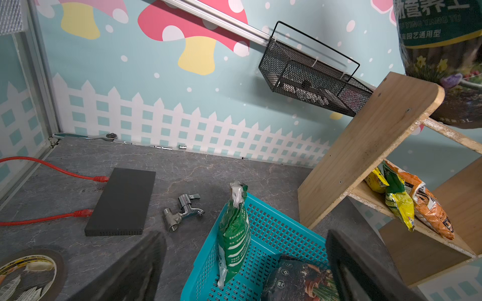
Depth-wise, along the approach, the black box at (122, 203) lies in front of the fingers by twenty-three centimetres.
Relative to the end effector, the black box at (122, 203) falls on the left.
To be level with the metal tap at (182, 211), the gripper must still advance twenty-seven centimetres.
Horizontally, the metal tap at (182, 211) is offset from the gripper to the left.
